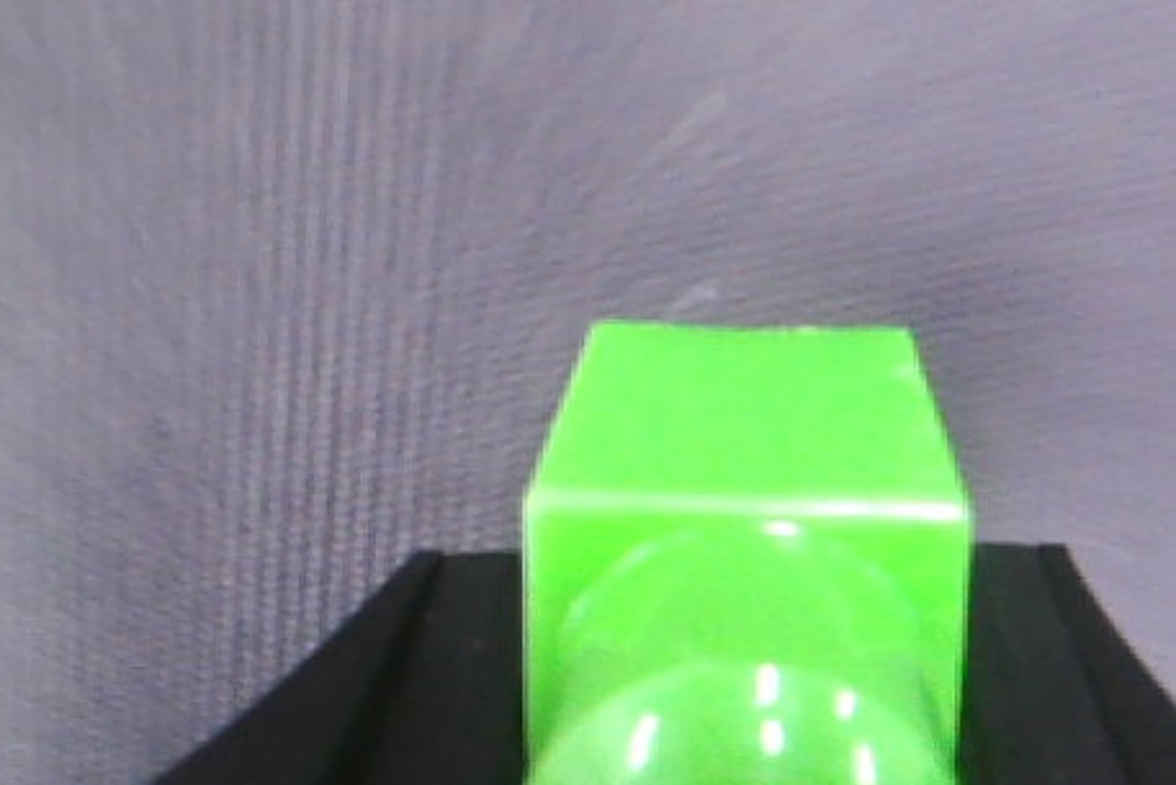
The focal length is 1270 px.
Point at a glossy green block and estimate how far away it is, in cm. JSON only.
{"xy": [750, 510], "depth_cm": 9.0}
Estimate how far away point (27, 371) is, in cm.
14.8
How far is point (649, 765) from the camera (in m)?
0.076
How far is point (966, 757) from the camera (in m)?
0.087
